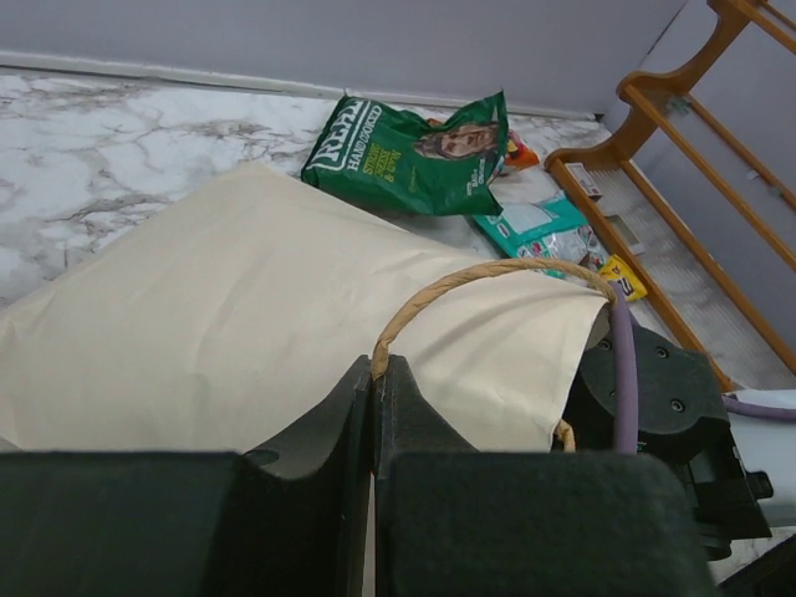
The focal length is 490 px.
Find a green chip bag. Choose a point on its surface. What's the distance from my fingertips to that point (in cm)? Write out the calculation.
Where the fingertips would meet: pixel (378, 365), depth ~ 14.9 cm
Green chip bag: pixel (379, 158), depth ~ 56.0 cm
Ahead = object depth - fingertip depth = 56.0 - 14.9 = 41.1 cm
Right of the fingertips ~ -1.9 cm
Down from the fingertips ~ -18.7 cm
Total distance = sqrt(ahead**2 + right**2 + down**2) = sqrt(41.1**2 + (-1.9)**2 + (-18.7)**2) = 45.2 cm
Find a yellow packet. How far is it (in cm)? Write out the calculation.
Pixel: (615, 270)
Opposite edges: (607, 263), (642, 298)
Span in pixels = sqrt((642 - 607)**2 + (298 - 263)**2) = 49 px
True span ~ 6.4 cm
Depth = focal length * true span / span in pixels = 490 * 6.4 / 49 = 64.0 cm
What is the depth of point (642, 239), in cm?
74.6
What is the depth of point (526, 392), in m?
0.158
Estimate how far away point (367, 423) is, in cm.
9.2
